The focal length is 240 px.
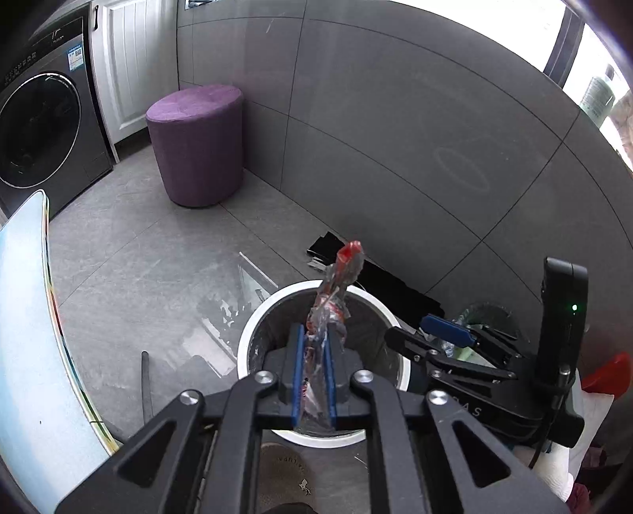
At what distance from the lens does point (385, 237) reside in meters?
0.655

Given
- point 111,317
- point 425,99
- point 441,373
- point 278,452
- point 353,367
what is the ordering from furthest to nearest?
point 111,317, point 278,452, point 425,99, point 441,373, point 353,367

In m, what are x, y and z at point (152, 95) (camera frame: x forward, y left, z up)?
(0.738, 0.754, 0.803)

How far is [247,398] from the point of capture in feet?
0.219

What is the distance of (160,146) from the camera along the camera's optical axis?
0.536 meters

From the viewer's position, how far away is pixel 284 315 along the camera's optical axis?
1.271ft

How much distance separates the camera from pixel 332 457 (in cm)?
43.8

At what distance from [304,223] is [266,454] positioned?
66.7 cm

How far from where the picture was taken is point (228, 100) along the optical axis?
21.06 inches

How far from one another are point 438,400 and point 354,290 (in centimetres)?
31.2

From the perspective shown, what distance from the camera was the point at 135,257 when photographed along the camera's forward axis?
2.010 ft

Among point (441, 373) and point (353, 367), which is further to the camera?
point (441, 373)

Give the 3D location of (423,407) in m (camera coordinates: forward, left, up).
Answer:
(0.065, -0.037, -0.047)

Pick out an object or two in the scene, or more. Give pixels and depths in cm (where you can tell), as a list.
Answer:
- crumpled clear-and-red plastic wrapper (336,292)
- white-rimmed trash bin (253,328): 31.8 cm

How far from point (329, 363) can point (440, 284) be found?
62.8 centimetres

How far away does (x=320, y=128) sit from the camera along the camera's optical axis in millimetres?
555

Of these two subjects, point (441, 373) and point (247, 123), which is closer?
point (441, 373)

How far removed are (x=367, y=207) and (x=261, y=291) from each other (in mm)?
362
